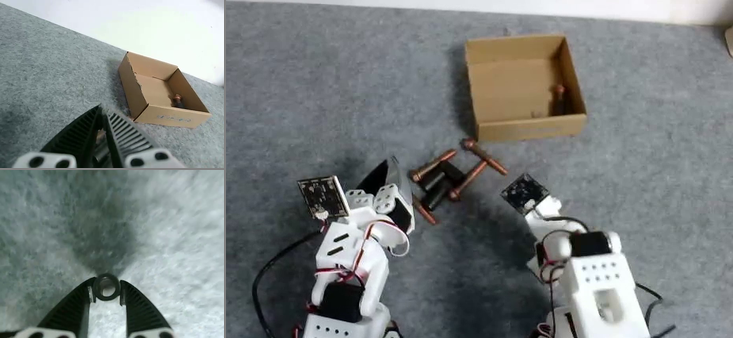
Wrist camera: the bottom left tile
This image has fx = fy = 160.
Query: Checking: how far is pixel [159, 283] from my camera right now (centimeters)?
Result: 14.3 centimetres.
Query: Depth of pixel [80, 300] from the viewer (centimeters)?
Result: 9.7 centimetres.
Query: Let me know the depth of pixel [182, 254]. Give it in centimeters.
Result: 13.5 centimetres.
